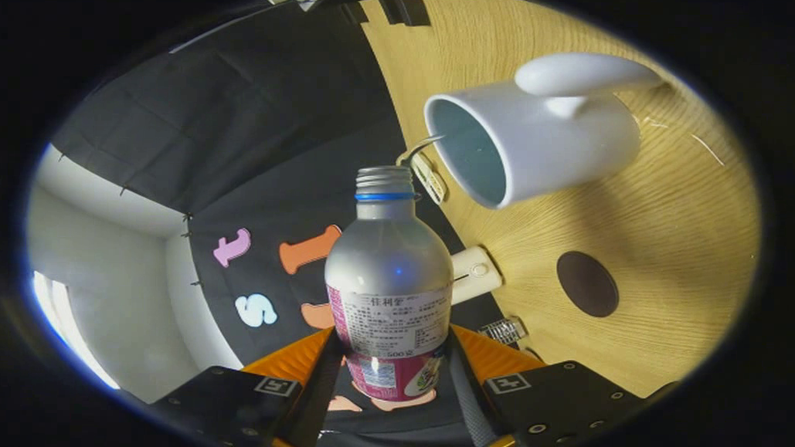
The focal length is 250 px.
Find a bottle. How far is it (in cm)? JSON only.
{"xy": [390, 268], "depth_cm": 9.8}
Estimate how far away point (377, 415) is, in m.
0.695
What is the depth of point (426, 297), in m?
0.102
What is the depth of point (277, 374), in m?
0.086
